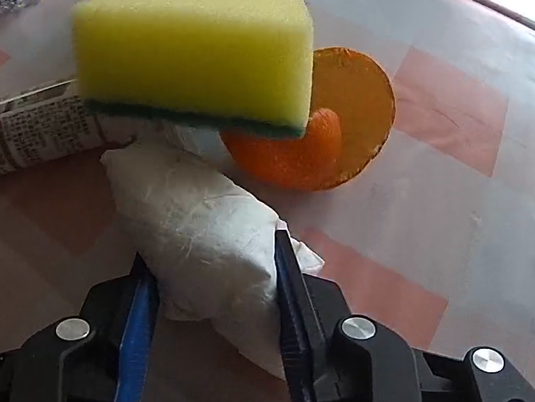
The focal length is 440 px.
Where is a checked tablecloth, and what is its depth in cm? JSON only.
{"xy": [458, 174], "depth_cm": 15.3}
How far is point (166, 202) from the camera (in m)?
0.10
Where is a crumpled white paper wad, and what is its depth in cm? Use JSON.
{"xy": [199, 216], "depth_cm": 10.0}
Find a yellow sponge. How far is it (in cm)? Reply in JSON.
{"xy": [196, 49], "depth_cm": 9.6}
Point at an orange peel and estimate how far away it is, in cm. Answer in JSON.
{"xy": [323, 131], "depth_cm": 13.1}
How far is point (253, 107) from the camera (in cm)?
9.7
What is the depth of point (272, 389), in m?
0.11
